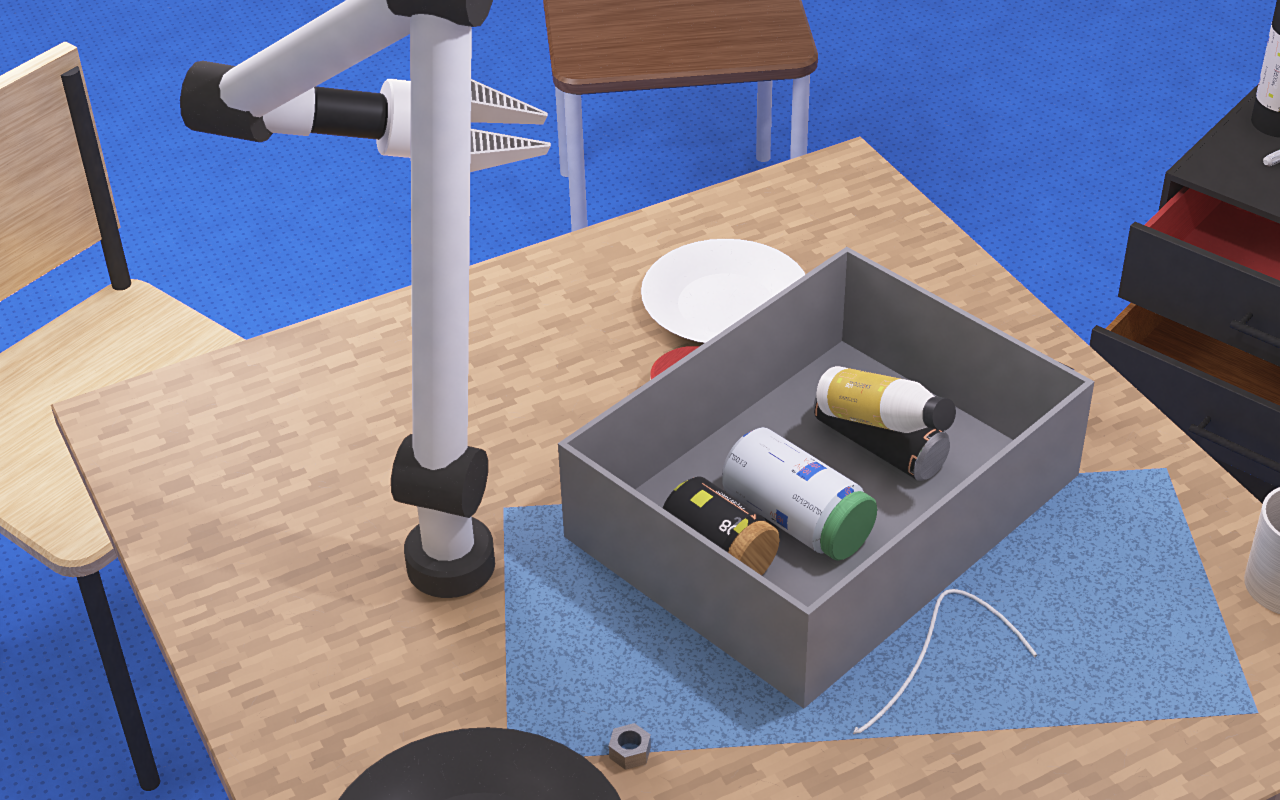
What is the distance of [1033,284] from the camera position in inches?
140.23

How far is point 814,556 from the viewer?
6.078 ft

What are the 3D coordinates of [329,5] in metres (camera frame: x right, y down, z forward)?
(-0.673, -0.855, 4.336)

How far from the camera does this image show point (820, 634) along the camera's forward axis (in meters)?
1.676

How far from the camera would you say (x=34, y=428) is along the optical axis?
2648 millimetres

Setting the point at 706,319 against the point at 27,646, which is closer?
the point at 706,319

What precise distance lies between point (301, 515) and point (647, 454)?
0.336 meters

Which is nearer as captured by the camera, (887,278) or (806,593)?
(806,593)

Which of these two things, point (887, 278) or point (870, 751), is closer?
point (870, 751)

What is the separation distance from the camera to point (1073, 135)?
3906 millimetres

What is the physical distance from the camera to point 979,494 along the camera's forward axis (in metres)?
1.780

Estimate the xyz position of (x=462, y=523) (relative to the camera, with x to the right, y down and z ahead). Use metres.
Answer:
(-0.159, 0.111, 1.794)

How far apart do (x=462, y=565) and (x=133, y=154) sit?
2363 millimetres

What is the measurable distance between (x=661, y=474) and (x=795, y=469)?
160mm

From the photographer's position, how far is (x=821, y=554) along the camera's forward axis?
1.854m

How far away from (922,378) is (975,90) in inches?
84.18

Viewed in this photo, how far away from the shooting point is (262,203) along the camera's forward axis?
12.457 feet
